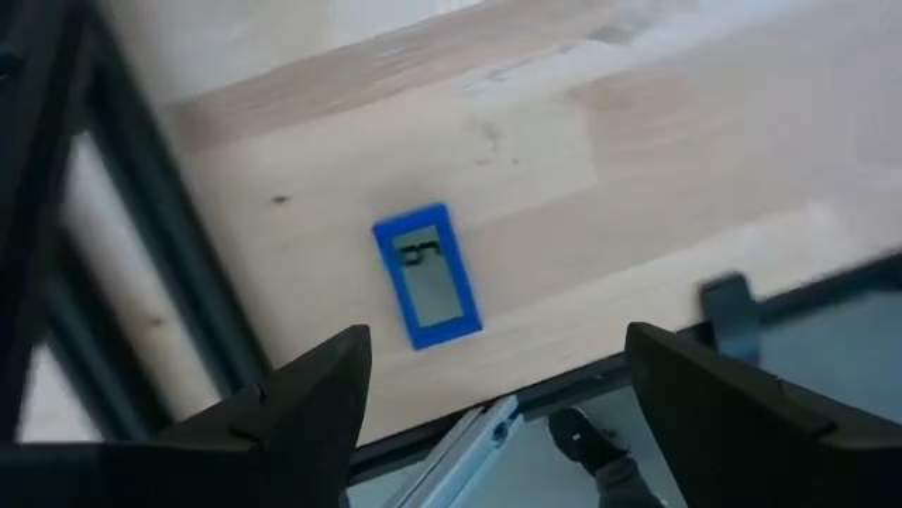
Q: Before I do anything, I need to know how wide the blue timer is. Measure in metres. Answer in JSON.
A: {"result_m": 0.033}
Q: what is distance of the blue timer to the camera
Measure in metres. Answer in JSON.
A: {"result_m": 0.205}
